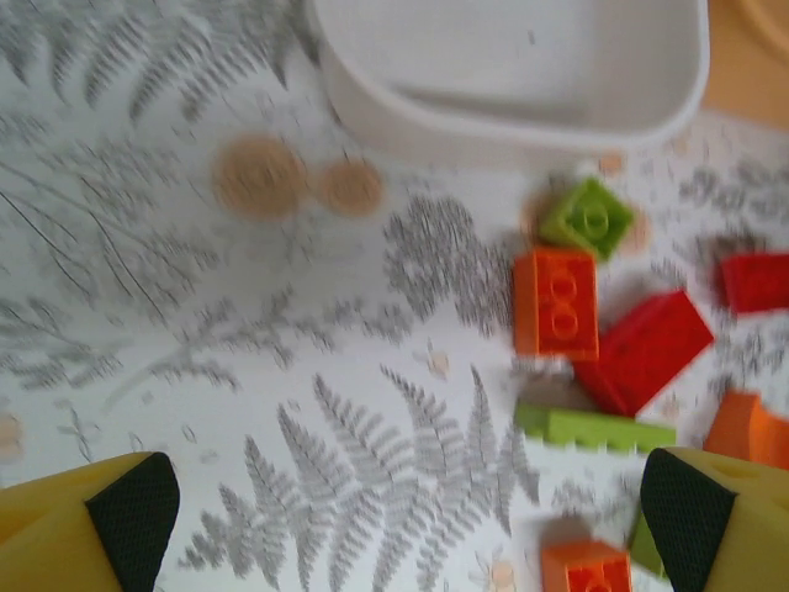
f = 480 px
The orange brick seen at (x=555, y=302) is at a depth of 9 inches.
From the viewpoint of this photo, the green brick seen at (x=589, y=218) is 9 inches away.
